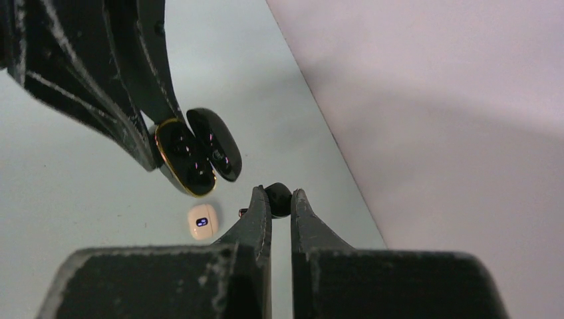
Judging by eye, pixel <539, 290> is 53.0 cm from the camera.
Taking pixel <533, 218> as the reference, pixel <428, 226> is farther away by 14.2 cm.
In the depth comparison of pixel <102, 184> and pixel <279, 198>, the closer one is pixel <279, 198>.
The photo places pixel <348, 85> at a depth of 63.9 cm.
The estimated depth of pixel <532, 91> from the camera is 43.4 cm.
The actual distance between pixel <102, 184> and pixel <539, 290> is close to 77.3 cm.
